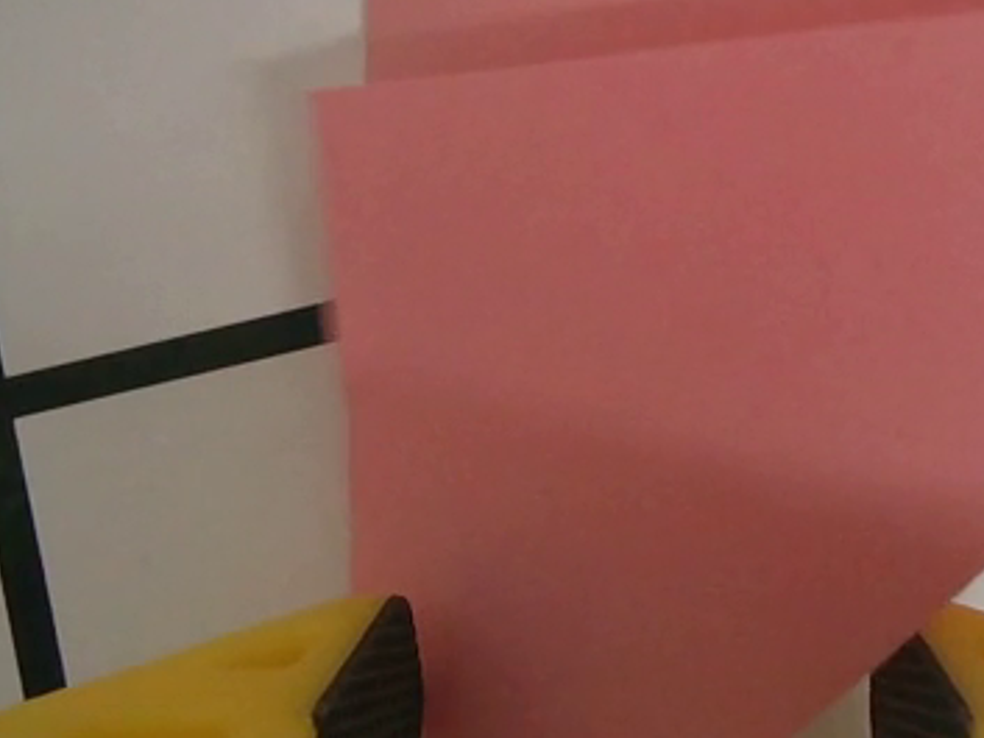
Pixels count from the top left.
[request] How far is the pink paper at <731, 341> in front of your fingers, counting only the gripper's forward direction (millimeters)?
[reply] 19 millimeters
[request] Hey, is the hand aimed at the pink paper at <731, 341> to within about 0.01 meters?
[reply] No
